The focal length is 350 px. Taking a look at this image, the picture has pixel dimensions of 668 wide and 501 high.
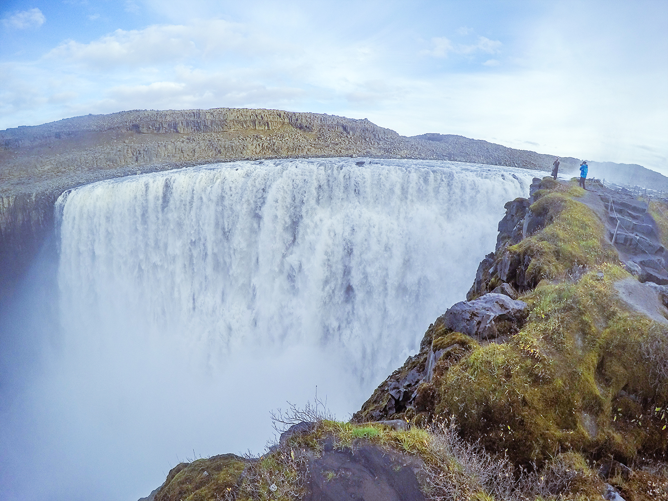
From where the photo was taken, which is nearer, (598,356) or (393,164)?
(598,356)

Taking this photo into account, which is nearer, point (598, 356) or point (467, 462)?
point (467, 462)

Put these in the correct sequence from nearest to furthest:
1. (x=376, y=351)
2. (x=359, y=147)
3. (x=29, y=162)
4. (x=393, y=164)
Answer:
(x=376, y=351)
(x=393, y=164)
(x=29, y=162)
(x=359, y=147)

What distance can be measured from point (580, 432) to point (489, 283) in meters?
6.63

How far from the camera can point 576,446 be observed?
5.13m

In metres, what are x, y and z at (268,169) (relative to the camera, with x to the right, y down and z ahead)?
(-4.09, -5.08, 21.92)

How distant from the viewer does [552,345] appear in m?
6.09

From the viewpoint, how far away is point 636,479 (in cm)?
466

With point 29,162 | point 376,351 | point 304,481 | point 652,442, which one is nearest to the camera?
point 304,481

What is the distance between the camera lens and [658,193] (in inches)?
789

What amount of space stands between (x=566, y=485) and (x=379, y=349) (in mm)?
14136

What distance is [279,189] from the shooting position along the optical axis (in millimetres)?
21031

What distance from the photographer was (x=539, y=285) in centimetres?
851

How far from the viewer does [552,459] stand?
16.0 ft

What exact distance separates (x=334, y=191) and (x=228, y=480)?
1694 cm

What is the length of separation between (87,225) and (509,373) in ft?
84.9

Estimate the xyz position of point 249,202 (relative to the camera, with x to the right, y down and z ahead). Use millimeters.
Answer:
(-5122, -2877, 21250)

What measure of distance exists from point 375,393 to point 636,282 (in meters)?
7.28

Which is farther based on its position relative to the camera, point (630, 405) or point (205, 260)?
point (205, 260)

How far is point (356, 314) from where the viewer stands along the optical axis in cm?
1917

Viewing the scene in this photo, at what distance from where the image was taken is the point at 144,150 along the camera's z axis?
1699 inches

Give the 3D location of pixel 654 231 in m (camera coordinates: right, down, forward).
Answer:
(11.35, -0.68, 12.47)

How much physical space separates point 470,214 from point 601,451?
14.8m
